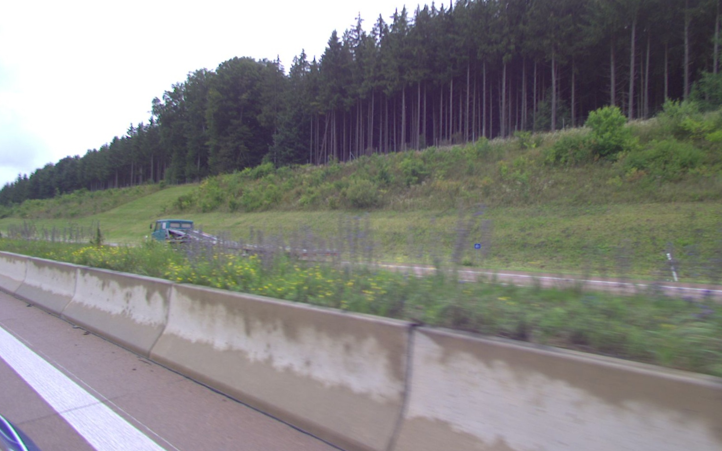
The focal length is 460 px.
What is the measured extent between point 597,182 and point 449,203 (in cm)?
1124

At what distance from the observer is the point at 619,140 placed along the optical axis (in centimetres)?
3367

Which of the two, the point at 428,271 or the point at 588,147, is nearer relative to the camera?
the point at 428,271

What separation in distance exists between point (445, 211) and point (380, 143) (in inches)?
1536

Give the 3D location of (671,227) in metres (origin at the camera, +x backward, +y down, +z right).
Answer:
(-23.31, 0.08, 16.38)

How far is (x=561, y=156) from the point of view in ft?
123

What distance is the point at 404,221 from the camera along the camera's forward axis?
123 feet

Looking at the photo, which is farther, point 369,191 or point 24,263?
point 369,191

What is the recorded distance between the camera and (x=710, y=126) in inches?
1209

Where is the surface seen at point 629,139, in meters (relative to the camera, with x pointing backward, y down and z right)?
(-32.57, -6.16, 19.76)

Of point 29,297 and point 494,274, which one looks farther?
point 29,297

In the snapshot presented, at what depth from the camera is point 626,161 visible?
3076 centimetres

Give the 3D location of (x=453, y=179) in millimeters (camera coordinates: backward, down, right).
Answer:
(-42645, -4211, 8799)

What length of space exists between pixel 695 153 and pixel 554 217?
9.73 meters

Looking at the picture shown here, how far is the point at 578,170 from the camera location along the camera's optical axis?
112ft

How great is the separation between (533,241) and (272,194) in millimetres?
37699

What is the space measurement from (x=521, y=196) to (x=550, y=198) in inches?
91.3

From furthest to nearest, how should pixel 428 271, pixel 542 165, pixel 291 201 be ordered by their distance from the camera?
pixel 291 201, pixel 542 165, pixel 428 271

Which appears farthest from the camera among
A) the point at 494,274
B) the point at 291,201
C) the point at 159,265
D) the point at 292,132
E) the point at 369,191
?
the point at 292,132

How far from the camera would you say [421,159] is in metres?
51.9

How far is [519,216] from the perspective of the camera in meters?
31.0

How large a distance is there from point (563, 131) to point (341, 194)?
23.8m

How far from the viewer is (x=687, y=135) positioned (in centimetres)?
3294
